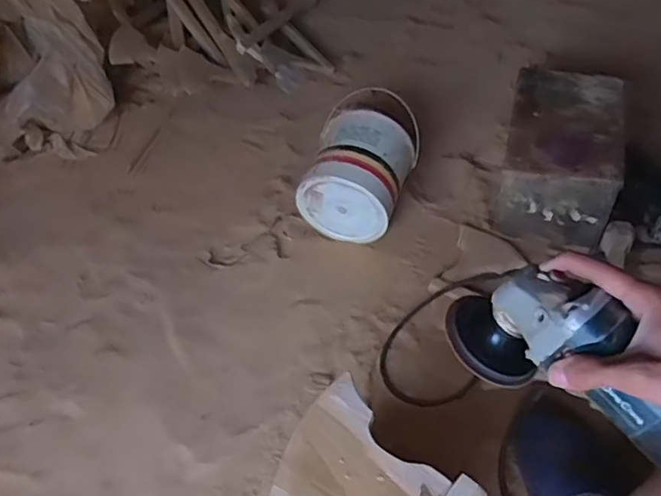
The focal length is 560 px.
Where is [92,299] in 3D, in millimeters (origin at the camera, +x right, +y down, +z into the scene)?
(-441, 96, 1061)

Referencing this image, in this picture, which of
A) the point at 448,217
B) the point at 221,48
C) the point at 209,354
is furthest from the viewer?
the point at 221,48

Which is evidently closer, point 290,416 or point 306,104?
point 290,416

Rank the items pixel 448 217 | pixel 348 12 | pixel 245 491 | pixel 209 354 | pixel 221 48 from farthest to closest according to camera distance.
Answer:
pixel 348 12
pixel 221 48
pixel 448 217
pixel 209 354
pixel 245 491

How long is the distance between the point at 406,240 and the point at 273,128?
0.442m

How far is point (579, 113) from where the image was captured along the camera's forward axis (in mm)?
1014

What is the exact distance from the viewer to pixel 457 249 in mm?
1062

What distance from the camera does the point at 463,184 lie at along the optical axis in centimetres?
118.6

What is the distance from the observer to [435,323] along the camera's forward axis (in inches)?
37.83

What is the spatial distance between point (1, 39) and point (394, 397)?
3.595 feet

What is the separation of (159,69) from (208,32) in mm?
152

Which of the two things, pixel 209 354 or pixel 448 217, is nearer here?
pixel 209 354

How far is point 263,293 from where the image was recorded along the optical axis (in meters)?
1.037

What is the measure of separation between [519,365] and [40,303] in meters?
0.909

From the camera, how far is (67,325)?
101.9 cm

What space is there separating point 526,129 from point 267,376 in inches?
25.30

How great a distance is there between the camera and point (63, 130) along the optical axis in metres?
1.287

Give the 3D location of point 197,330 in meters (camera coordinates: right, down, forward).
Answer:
(-0.233, 0.146, 0.994)

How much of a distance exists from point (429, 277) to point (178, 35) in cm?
88.5

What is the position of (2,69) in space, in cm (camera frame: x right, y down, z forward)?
(-71.8, -39.0, 128.9)

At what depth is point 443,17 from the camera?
1.538m

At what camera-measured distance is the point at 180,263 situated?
1102 mm
